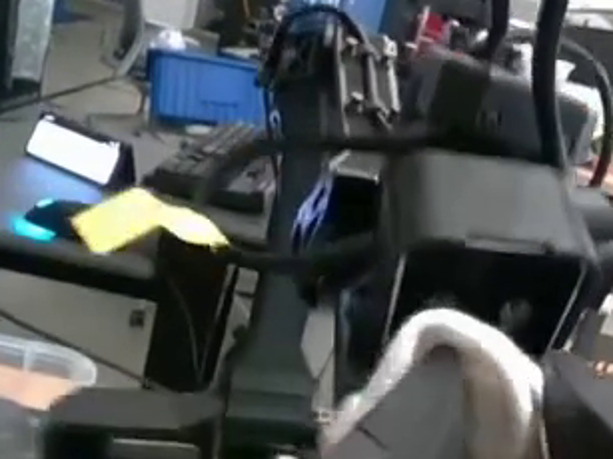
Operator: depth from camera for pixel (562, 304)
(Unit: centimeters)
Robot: 15.3 centimeters
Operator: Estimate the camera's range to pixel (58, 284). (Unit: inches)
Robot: 34.7 inches
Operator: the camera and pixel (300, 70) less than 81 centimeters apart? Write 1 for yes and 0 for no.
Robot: 1
